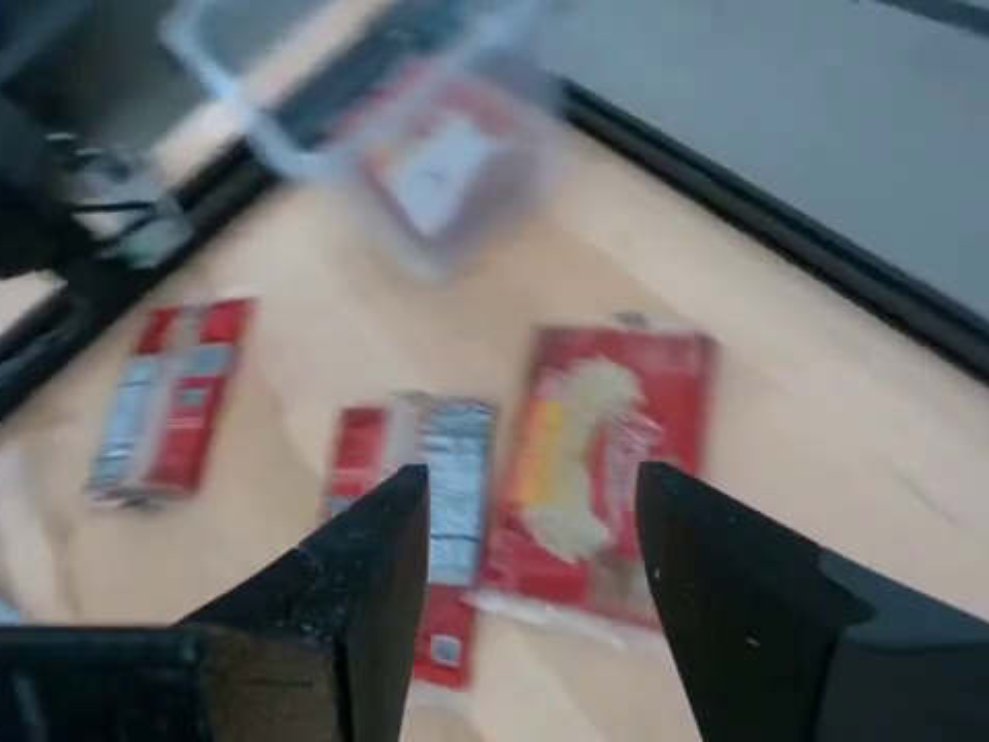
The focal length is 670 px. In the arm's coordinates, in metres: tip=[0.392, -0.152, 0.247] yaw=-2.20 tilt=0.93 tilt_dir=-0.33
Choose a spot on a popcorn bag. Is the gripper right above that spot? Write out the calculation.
Popcorn bag: at (612, 413)
Where the gripper would land: (687, 660)
Error right in the image ~ -0.020 m
Error up in the image ~ 0.125 m
Image right, in the arm's axes = (cos(yaw), sin(yaw)) = (cos(-2.20), sin(-2.20)) = (-0.589, -0.808)
Image up, in the arm's axes = (-sin(yaw), cos(yaw)) = (0.808, -0.589)
Move = error right * image right + error up * image up = -0.020 * (-0.589, -0.808) + 0.125 * (0.808, -0.589) = (0.113, -0.057) m
Target = tip + move = (0.392, -0.152) + (0.113, -0.057) = (0.505, -0.209) m
Length of the move = sqrt(0.113**2 + (-0.057)**2) = 0.127 m
Lined up (within 0.02 m)? 0.127 >= 0.02, so no
